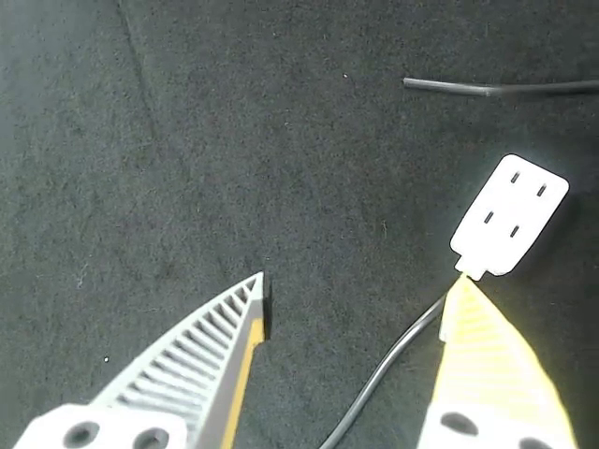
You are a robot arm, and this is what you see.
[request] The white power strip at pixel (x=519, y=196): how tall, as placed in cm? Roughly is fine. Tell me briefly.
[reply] Its top is 2 centimeters up.
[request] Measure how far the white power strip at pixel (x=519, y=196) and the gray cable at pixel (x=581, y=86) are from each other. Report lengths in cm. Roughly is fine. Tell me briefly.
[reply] The distance is about 7 centimeters.
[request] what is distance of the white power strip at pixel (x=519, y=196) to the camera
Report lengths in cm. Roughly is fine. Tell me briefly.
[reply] Depth: 19 centimeters.
